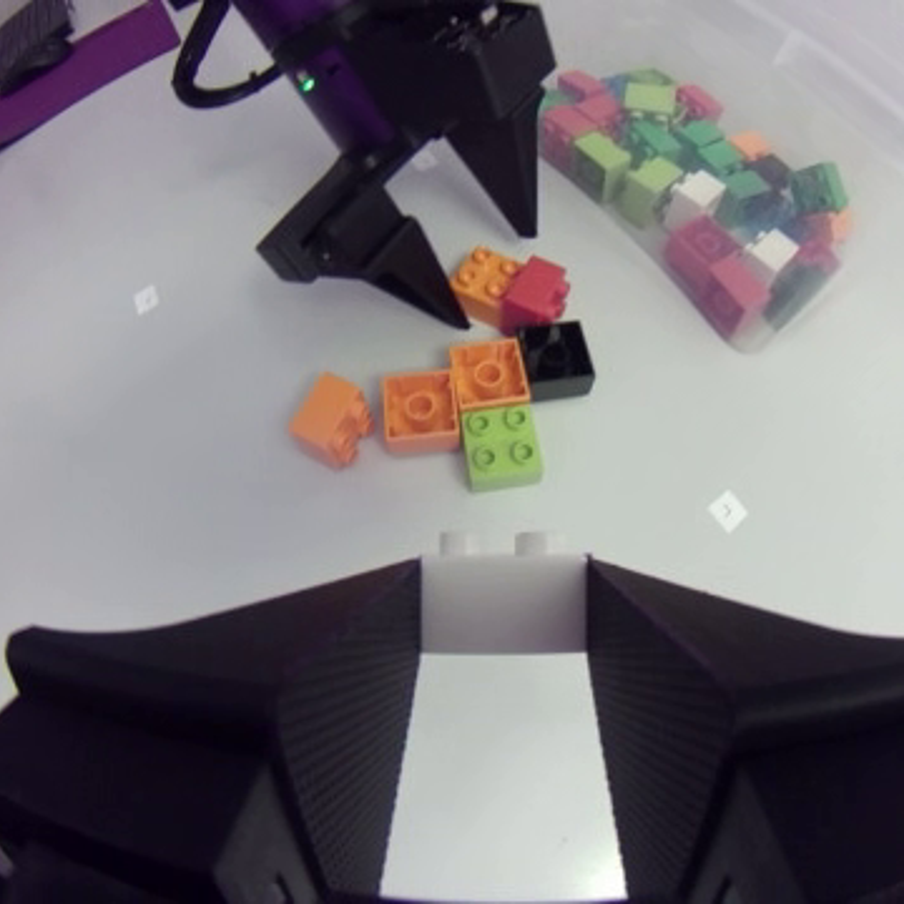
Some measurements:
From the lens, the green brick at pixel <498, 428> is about 24.7 cm away.
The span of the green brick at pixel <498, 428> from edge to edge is 3.2 cm.
